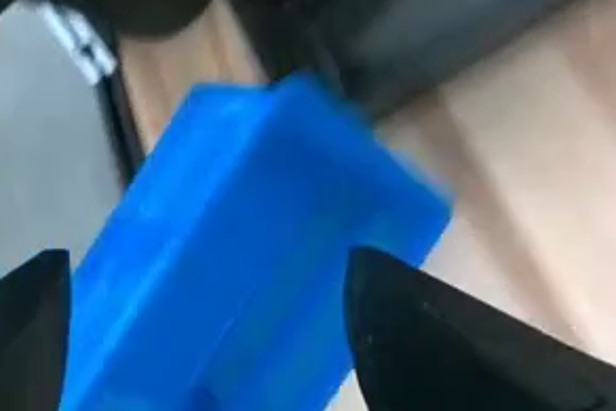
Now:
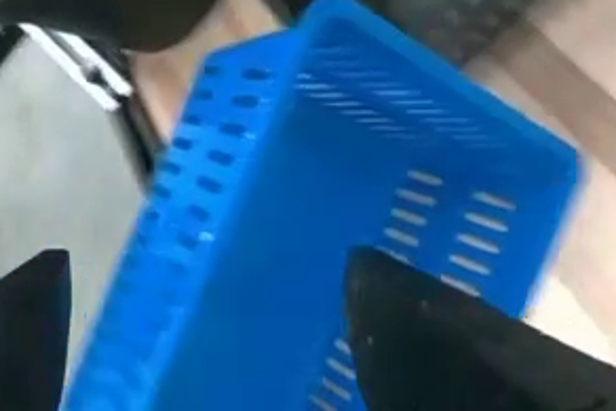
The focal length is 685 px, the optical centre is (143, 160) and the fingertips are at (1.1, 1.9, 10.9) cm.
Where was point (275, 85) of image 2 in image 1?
[245, 131]
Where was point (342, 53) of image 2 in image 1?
[299, 120]
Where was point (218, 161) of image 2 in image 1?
[193, 176]
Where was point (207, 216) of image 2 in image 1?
[184, 218]
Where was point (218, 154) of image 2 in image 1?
[193, 170]
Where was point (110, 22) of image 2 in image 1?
[114, 15]
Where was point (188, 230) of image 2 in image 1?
[162, 223]
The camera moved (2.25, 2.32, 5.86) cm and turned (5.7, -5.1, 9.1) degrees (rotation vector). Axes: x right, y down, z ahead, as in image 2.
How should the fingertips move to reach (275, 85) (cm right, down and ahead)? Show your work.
In image 1: (245, 131)
Lens distortion: small
Corrected for the turn = (245, 131) rotated by (-5.7, 5.1, -9.1) degrees = (307, 178)
Parallax in y = 178 - 85 = 93 px
Pixels from centre = 178 - 160 = 18 px
Depth = (focal length * move down - pixels from centre * move ahead) / parallax = (685 * 2.32 - 18 * 5.86) / 93 = (1589.2 - 105.48) / 93 = 1483.72 / 93 = 16.0 cm
Right of the camera = (x - centre x) * depth / focal length = (275 - 143) * 16.0 / 685 = 3.1 cm
Down from the camera = (y - centre y) * depth / focal length = (85 - 160) * 16.0 / 685 = -1.8 cm
From the fingertips = (right, down, depth) - fingertips = (3.1, -1.8, 16.0) - (1.1, 1.9, 10.9) = (2.0, -3.7, 5.1) cm
Between the fingers? no
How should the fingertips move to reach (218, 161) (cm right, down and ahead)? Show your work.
In image 1: (193, 176)
Lens distortion: small
Corrected for the turn = (193, 176) rotated by (-5.7, 5.1, -9.1) degrees = (263, 232)
Parallax in y = 232 - 161 = 71 px
Pixels from centre = 232 - 160 = 72 px
Depth = (focal length * move down - pixels from centre * move ahead) / parallax = (685 * 2.32 - 72 * 5.86) / 71 = (1589.2 - 421.92) / 71 = 1167.28 / 71 = 16.4 cm
Right of the camera = (x - centre x) * depth / focal length = (218 - 143) * 16.4 / 685 = 1.8 cm
Down from the camera = (y - centre y) * depth / focal length = (161 - 160) * 16.4 / 685 = 0.0 cm
From the fingertips = (right, down, depth) - fingertips = (1.8, 0.0, 16.4) - (1.1, 1.9, 10.9) = (0.7, -1.9, 5.5) cm
Between the fingers? no
